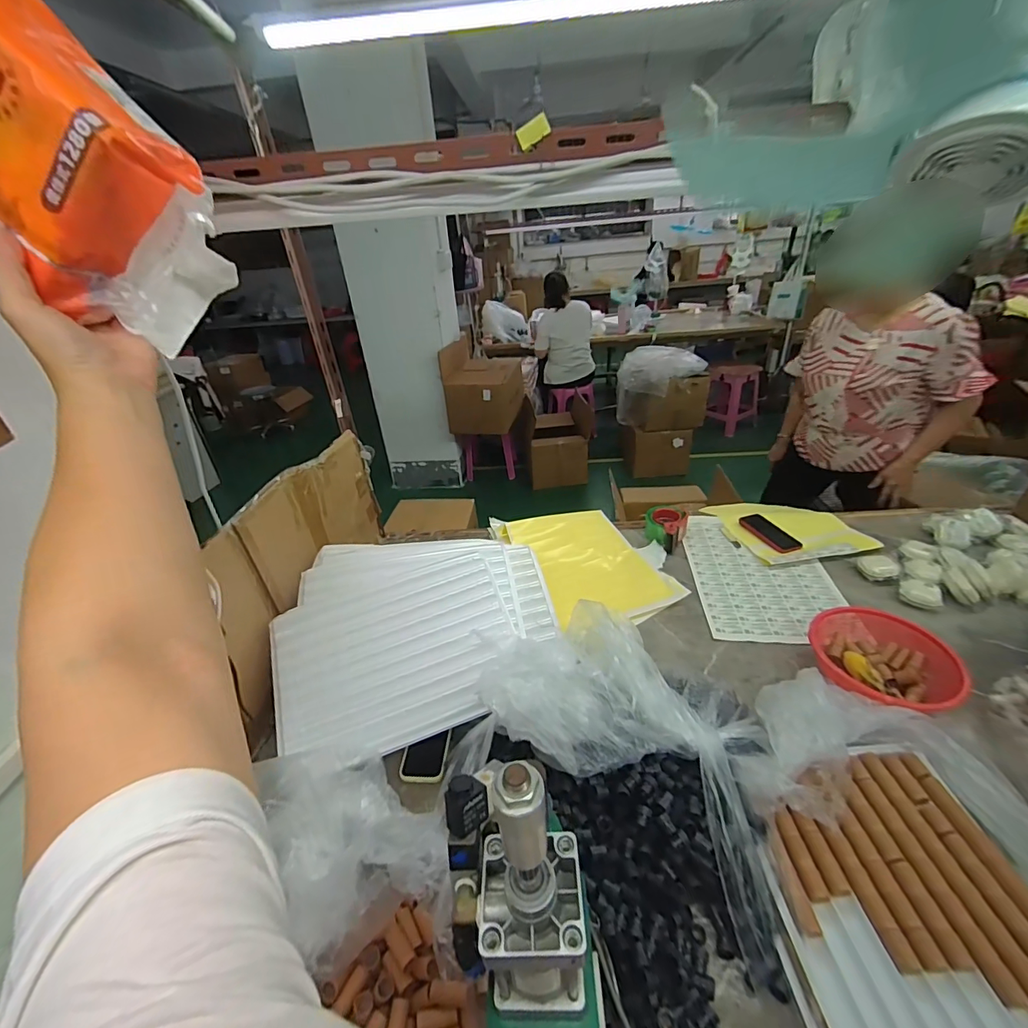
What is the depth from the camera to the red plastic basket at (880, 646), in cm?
87.0
